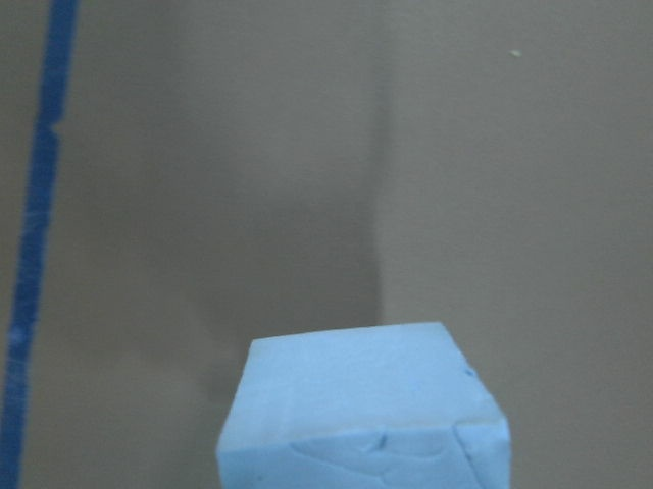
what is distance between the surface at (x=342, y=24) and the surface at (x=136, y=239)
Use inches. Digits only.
4.7

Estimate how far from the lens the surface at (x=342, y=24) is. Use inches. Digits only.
7.5

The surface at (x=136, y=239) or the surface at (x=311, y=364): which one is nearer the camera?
surface at (x=311, y=364)

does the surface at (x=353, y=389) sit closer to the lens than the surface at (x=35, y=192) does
Yes.

